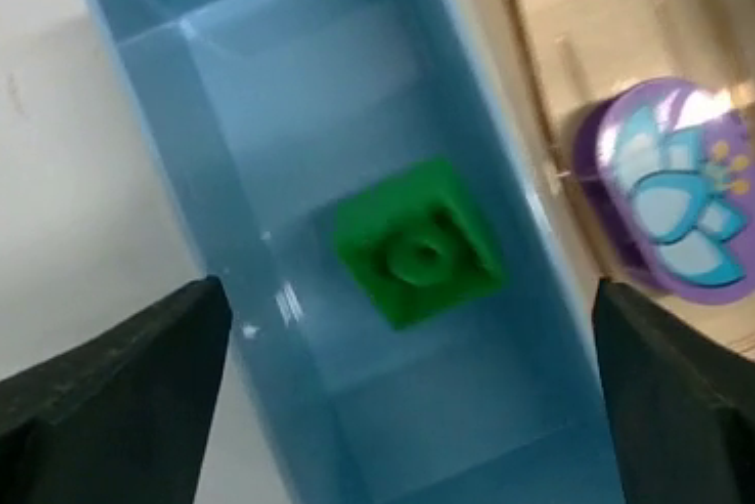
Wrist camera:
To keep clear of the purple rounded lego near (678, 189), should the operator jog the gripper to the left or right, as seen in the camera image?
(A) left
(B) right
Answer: A
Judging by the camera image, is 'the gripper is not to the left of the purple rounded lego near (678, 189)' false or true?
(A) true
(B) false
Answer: B
